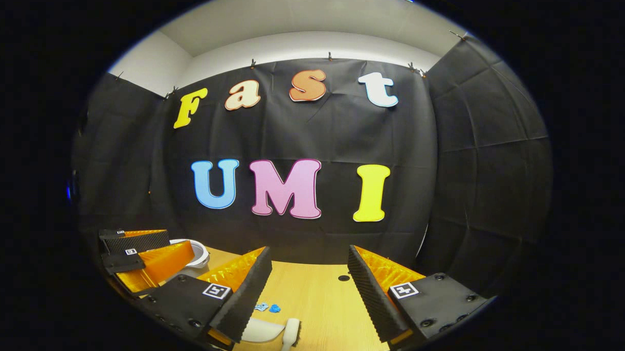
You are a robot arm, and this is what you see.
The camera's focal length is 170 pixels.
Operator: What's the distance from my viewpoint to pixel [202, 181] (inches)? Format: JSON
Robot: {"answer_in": 28.9}
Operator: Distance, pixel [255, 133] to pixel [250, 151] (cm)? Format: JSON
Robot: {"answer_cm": 9.4}
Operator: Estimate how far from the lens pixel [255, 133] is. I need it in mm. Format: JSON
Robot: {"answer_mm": 690}
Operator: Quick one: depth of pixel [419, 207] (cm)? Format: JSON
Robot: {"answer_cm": 58.0}
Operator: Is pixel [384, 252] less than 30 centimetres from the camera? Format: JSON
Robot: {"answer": false}
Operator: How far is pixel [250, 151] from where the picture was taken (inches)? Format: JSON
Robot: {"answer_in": 27.5}
